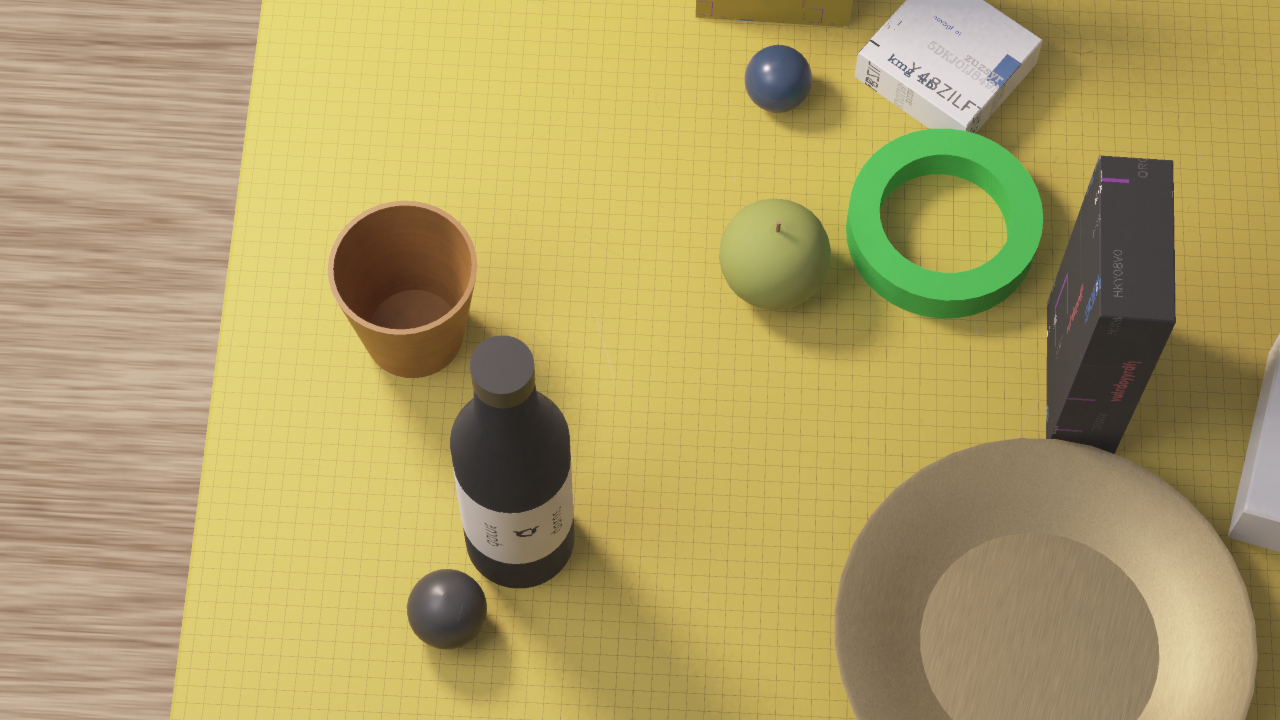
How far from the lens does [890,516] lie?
138.4 cm

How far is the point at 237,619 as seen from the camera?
1380mm

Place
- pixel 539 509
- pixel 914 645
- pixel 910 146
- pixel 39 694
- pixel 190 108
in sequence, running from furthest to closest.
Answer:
pixel 190 108, pixel 39 694, pixel 910 146, pixel 914 645, pixel 539 509

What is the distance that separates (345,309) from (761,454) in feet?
0.805

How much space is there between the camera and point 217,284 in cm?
225.0

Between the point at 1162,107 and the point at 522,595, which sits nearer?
the point at 522,595

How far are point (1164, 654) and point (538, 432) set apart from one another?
1.233 feet

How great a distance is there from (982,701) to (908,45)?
39.2cm

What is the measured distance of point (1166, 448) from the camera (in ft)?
4.675

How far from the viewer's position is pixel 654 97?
4.971 feet

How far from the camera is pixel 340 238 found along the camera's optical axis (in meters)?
1.380

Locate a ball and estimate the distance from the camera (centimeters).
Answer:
(446, 609), 134.0 centimeters

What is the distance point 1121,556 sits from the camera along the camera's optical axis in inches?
54.81

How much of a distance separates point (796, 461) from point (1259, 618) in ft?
0.869

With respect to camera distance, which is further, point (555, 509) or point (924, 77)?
point (924, 77)

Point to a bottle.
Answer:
(512,470)

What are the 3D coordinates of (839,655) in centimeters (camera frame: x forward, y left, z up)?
(134.9, -10.5, -15.6)

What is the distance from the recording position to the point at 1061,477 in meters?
1.400

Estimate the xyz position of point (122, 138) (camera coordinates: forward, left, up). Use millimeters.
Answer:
(2310, 468, 200)
